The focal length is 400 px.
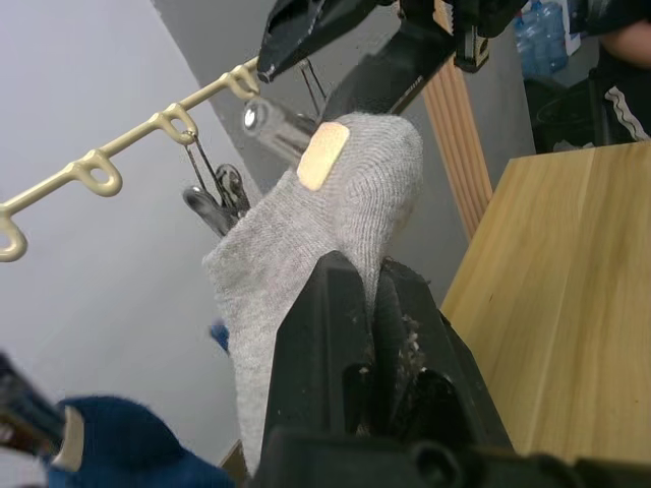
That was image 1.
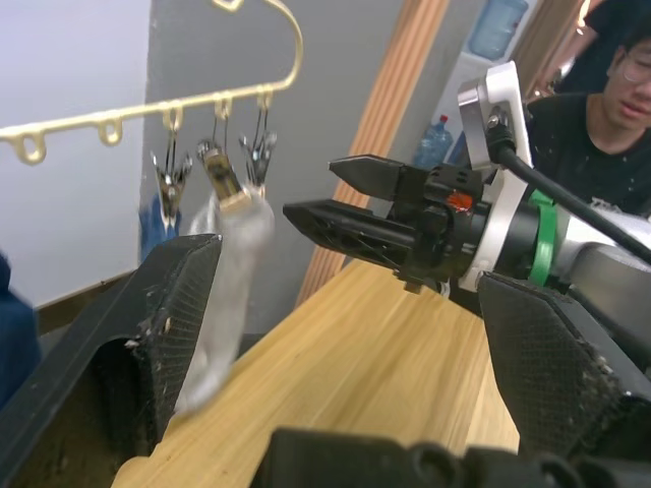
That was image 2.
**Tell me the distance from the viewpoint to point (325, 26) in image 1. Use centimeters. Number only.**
13.6

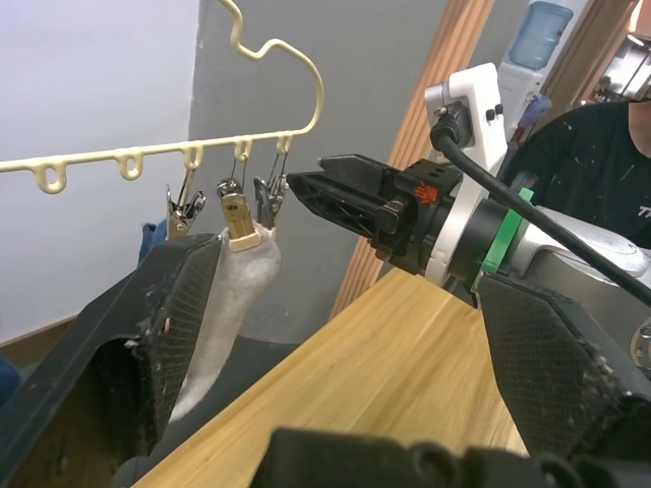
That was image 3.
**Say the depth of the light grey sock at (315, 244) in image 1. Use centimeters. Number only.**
11.4

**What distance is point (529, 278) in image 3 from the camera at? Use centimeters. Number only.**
19.8

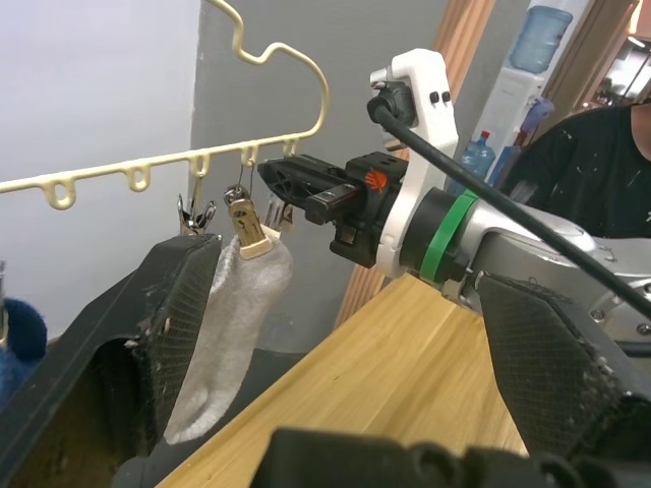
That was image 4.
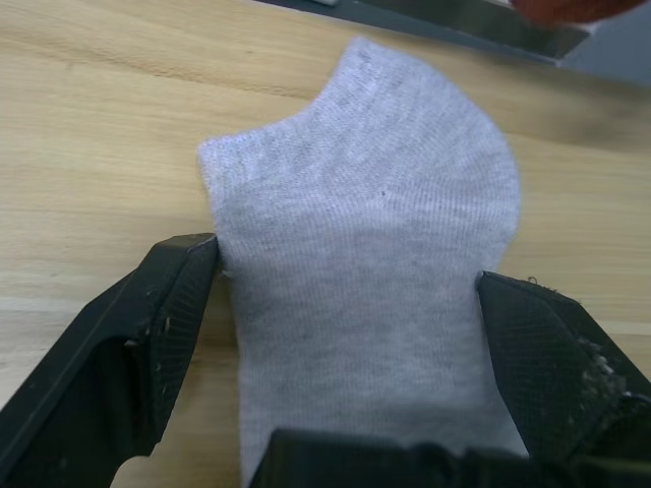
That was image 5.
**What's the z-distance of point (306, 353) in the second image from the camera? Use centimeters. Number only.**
46.6

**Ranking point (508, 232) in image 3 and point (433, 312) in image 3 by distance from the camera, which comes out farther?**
point (433, 312) in image 3

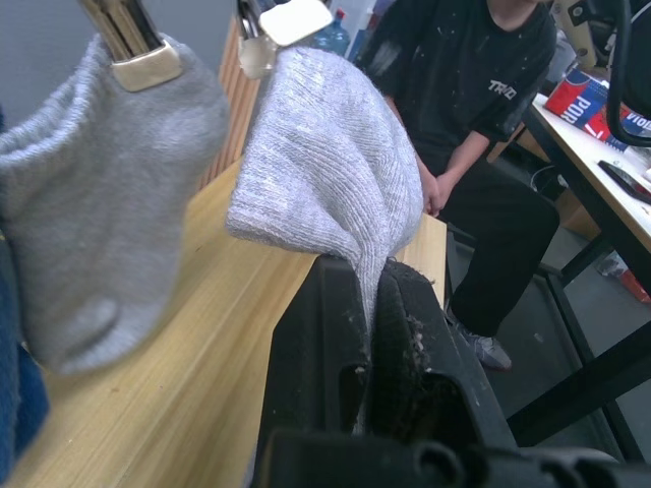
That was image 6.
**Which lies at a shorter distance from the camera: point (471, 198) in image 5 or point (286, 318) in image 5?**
point (286, 318) in image 5

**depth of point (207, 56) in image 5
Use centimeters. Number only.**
12.3

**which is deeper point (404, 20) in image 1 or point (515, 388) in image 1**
point (515, 388) in image 1

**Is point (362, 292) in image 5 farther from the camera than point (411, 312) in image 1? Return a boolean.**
true

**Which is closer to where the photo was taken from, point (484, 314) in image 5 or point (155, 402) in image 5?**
point (155, 402) in image 5

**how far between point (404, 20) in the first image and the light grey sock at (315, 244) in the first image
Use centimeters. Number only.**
10.6

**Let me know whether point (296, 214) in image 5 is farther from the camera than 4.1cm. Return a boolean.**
true

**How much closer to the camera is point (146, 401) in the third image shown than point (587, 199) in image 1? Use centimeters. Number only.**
37.3

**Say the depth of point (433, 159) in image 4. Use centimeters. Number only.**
15.1

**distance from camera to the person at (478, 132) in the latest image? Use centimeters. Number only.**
96.2

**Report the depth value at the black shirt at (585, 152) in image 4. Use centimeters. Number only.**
89.4

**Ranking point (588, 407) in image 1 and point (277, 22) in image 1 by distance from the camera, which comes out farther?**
point (588, 407) in image 1

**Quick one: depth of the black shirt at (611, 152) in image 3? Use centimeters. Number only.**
90.2

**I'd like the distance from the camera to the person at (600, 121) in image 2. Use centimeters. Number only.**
85.1

